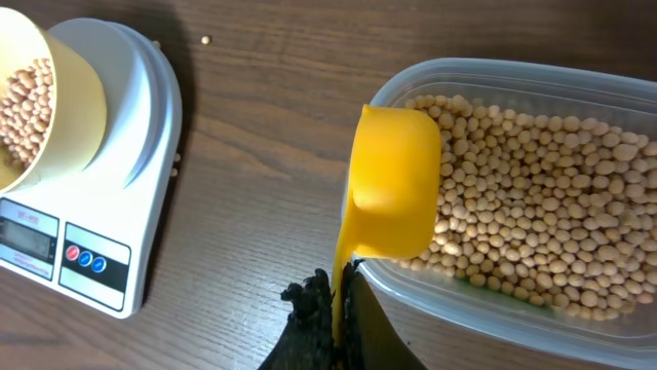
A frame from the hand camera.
Compute the depth of the spot at (390, 274) in camera coordinates. Tell me briefly. 6.2 in from the camera.
Looking at this photo, would you say the spot at (639, 268) is nearer to the camera than the spot at (75, 353)? (Y/N) Y
Next, the distance between the spot at (390, 274) and the spot at (639, 268). Tell me briefly. approx 4.6 in
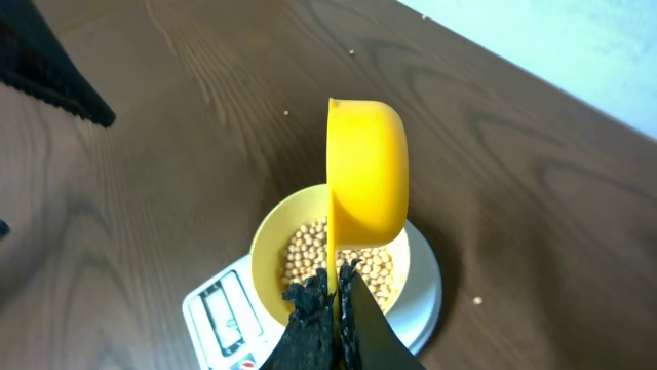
Compute the depth of the spot at (103, 175) in camera coordinates. Tell me briefly. 17.6 in from the camera.
Looking at this photo, would you say the spot at (648, 265) is nearer to the camera than the spot at (199, 105)? (Y/N) Y
Next, the distance between the spot at (648, 265) and the spot at (56, 328). Tell me briefly. approx 21.8 in
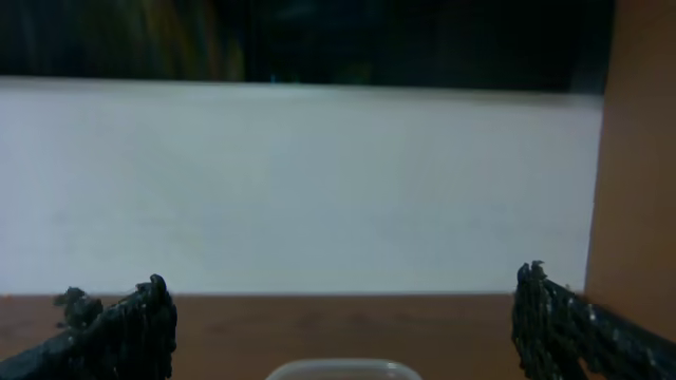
Compute the depth of the spot at (228, 166) in camera coordinates. Tell me briefly. 23.3 in from the camera.
Looking at this photo, would you say the spot at (361, 347) is nearer to the camera than the spot at (354, 110)? (Y/N) Y
Next, the distance between the spot at (354, 110) and the spot at (228, 166). Tell me briefly. approx 9.3 in
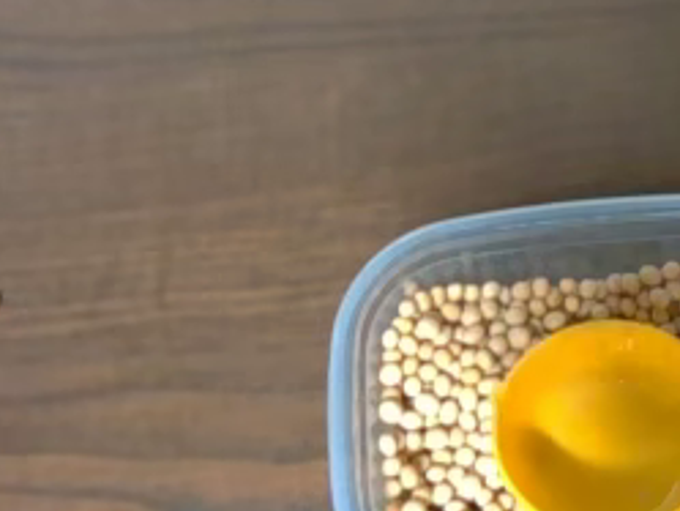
Compute the depth of the spot at (1, 386) in camera coordinates. Tell me briefly. 14.2 in from the camera.
Looking at this photo, would you say the spot at (34, 446) is nearer to the camera than the spot at (427, 277)? (Y/N) N
Next, the distance between the spot at (34, 446) and the spot at (1, 386). Tell me briefly. approx 1.1 in
